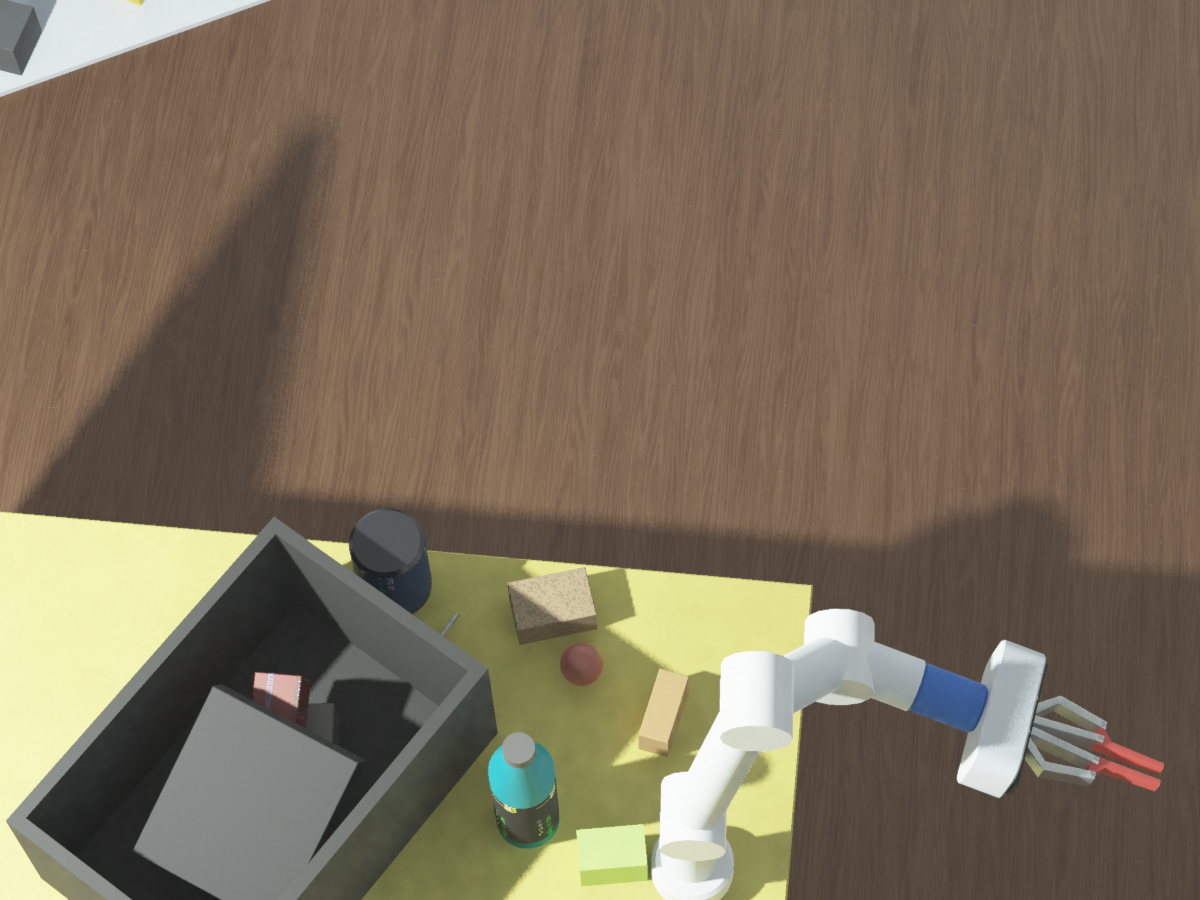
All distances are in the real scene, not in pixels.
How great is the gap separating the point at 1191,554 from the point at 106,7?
1.658 meters

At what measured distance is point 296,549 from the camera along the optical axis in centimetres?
278.8

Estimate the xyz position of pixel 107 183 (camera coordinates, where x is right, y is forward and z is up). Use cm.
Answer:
(-66.5, 396.8, 36.0)

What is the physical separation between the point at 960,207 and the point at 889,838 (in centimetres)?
89.0

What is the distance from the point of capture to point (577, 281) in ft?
12.749

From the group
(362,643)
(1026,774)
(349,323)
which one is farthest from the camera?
(349,323)

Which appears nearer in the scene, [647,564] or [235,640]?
[235,640]

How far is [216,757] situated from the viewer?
273.7 centimetres

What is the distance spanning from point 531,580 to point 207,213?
1216 millimetres

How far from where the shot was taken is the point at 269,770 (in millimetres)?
2728

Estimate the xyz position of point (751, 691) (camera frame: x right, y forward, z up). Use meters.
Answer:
(0.123, 2.381, -0.196)

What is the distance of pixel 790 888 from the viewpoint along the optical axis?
351.3cm

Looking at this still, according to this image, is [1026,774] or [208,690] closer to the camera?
[208,690]

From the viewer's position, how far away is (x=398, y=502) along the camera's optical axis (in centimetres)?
374.9

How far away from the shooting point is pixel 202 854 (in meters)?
2.737

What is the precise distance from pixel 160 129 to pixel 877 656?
182.2 cm

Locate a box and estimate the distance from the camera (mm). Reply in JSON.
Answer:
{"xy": [247, 800], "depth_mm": 2731}

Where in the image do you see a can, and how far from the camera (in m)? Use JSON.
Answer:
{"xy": [392, 557], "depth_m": 2.846}

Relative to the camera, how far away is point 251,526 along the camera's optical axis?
373.9 centimetres
